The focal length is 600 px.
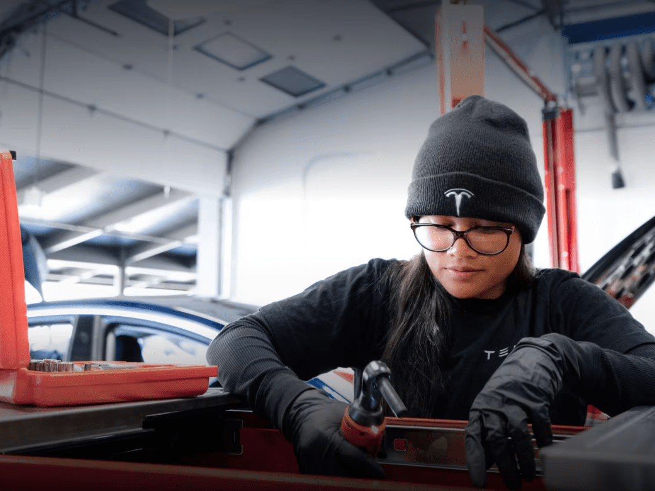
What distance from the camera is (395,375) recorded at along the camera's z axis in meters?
1.22

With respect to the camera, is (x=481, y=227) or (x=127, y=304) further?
(x=127, y=304)

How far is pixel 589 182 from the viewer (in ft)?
9.10

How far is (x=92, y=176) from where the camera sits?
371cm

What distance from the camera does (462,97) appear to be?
81.0 inches

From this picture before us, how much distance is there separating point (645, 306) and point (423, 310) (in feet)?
5.97

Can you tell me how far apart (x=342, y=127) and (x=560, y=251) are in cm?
152

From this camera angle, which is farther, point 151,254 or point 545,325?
point 151,254

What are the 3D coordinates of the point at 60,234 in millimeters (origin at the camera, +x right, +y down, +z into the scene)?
(-1710, -68, 3809)

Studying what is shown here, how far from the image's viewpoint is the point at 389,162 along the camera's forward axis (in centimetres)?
336

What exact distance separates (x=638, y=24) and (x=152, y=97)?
8.90 ft

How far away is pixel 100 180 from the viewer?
3735mm

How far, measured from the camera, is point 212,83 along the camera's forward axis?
12.2 ft

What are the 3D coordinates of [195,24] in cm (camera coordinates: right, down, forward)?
(-72, -121, 328)

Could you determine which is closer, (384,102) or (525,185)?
(525,185)

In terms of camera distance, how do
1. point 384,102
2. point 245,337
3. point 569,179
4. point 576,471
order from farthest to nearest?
1. point 384,102
2. point 569,179
3. point 245,337
4. point 576,471

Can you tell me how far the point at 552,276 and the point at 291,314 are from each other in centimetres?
56

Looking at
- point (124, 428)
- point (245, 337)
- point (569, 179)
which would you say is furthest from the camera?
point (569, 179)

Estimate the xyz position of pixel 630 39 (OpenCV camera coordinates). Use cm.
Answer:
(132, -90, 264)

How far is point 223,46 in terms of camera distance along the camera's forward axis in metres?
3.42

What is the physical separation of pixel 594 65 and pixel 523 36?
46 cm

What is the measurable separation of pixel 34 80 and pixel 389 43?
210 centimetres

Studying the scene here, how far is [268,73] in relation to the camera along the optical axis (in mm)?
3603
